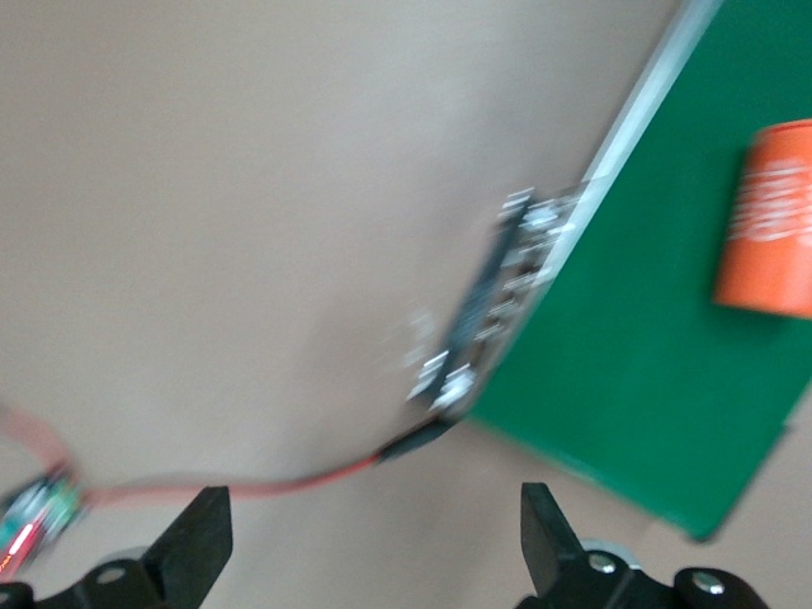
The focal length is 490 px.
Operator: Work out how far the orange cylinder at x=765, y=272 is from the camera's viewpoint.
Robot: 8.9 inches
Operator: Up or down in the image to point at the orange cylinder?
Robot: Up
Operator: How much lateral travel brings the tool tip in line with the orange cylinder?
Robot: Right: 6.9 inches
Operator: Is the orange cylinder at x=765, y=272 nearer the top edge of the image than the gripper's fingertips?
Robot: Yes
